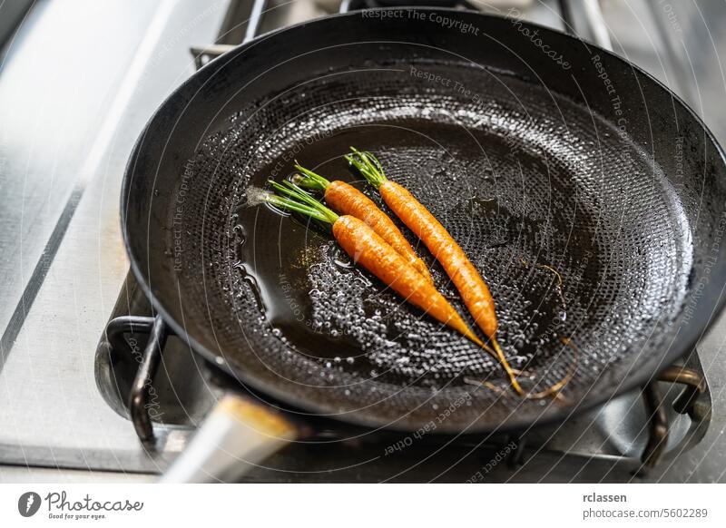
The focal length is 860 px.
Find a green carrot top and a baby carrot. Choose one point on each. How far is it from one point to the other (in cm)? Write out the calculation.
Green carrot top: pixel (299, 202), depth ≈ 47.1 cm
Baby carrot: pixel (436, 249), depth ≈ 44.9 cm
Offset across the image ≈ 7.8 cm
Depth offset = 47.1 − 44.9 = 2.2 cm
Total distance = √(offset across the image² + depth offset²) = √(7.8² + 2.2²) = 8.1 cm
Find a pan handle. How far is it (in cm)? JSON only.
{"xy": [232, 442], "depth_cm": 39.1}
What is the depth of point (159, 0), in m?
0.56
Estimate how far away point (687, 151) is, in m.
0.47
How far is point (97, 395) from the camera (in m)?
0.40
